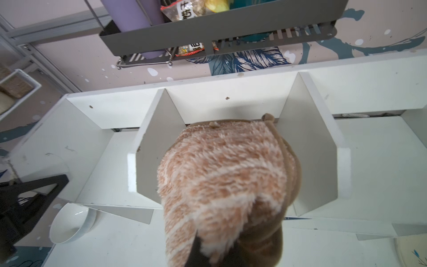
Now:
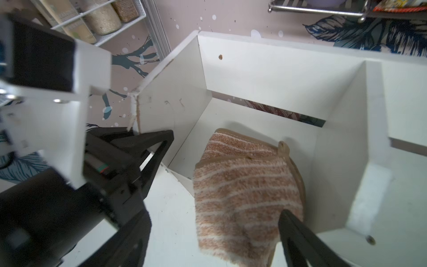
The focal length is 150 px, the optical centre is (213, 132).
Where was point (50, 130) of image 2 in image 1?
out of view
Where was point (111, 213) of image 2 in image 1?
moved
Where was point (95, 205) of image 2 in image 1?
out of view
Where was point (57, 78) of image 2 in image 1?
moved
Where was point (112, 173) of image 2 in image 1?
moved
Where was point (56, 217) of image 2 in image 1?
out of view
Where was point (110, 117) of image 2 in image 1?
hidden
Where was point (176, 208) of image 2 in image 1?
[120, 245]
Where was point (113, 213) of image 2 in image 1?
moved
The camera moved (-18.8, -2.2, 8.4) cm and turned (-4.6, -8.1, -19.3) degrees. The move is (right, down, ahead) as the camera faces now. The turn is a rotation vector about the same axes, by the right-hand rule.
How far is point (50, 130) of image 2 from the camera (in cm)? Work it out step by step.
Same point in image 1: out of view, so can't triangulate
Estimated depth ≈ 9.4 cm
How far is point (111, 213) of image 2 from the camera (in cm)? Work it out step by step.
Same point in image 1: it moved, so can't triangulate
Estimated depth ≈ 11.2 cm
